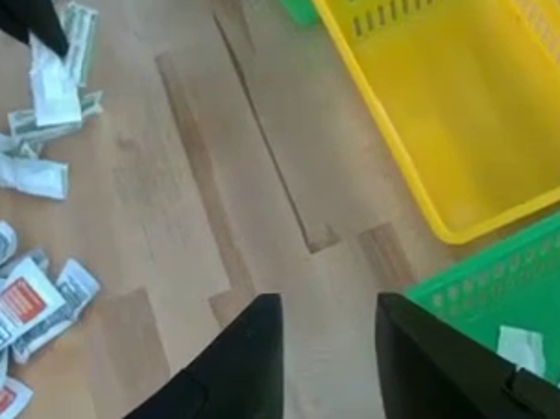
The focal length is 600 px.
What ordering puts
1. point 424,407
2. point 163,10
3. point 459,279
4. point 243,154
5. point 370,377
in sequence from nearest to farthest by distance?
point 424,407, point 459,279, point 370,377, point 243,154, point 163,10

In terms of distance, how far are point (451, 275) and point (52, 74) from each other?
24.6cm

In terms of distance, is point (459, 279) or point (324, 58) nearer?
point (459, 279)

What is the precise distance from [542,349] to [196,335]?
6.46 inches

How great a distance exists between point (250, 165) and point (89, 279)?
4.16 inches

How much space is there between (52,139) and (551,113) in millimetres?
280

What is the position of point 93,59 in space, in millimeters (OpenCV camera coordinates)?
(-116, -93, 378)

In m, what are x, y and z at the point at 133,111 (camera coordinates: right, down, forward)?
(-0.086, -0.058, 0.358)

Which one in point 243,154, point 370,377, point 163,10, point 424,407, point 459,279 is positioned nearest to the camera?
point 424,407

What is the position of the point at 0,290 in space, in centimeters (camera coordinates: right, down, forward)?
(-14.9, 4.4, 32.2)

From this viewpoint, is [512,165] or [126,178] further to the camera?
[126,178]

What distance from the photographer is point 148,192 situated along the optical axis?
1.109 ft

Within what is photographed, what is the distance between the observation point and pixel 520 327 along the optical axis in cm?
27.1

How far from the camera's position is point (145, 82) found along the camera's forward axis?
0.364 metres

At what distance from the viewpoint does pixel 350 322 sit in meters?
0.291

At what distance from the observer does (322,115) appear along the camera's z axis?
33.2 cm

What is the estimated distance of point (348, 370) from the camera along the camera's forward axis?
0.930 ft

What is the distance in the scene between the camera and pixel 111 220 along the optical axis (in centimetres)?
33.7

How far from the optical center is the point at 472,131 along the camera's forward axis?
308 mm

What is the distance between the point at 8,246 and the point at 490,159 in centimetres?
26.0

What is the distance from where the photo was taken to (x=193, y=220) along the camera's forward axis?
327 mm

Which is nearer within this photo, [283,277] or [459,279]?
[459,279]

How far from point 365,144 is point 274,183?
0.052 meters
